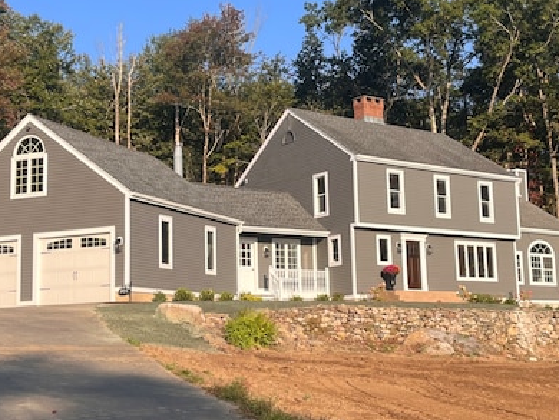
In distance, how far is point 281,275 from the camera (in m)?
31.6

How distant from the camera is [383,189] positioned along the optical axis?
3315 cm

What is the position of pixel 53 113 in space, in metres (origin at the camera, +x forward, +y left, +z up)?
(49.81, 12.71, 5.42)

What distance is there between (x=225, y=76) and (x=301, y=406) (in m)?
43.1

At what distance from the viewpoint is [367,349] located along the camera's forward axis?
77.9ft

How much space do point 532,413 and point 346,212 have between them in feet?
63.5

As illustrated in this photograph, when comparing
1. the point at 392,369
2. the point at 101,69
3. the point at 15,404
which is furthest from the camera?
the point at 101,69

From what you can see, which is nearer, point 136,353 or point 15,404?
point 15,404

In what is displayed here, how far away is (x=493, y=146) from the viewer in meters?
52.4

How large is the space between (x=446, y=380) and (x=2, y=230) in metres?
15.8

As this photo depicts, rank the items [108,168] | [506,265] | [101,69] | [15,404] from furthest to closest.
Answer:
[101,69] > [506,265] > [108,168] > [15,404]

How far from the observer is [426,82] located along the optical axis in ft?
183

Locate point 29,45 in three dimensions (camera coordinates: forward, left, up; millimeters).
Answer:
(52320, 14792, 9764)

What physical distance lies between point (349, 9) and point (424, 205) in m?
25.1

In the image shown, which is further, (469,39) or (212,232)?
(469,39)

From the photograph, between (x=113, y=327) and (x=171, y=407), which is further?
(x=113, y=327)

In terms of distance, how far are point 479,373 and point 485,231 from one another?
1673 centimetres

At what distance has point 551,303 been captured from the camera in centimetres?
3791

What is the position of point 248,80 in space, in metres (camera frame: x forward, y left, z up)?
(53.95, 1.89, 7.95)

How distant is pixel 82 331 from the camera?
59.3 feet

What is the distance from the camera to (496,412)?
13453 millimetres

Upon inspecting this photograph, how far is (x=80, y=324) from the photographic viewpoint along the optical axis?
1913 cm

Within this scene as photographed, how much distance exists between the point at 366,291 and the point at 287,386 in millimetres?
18721
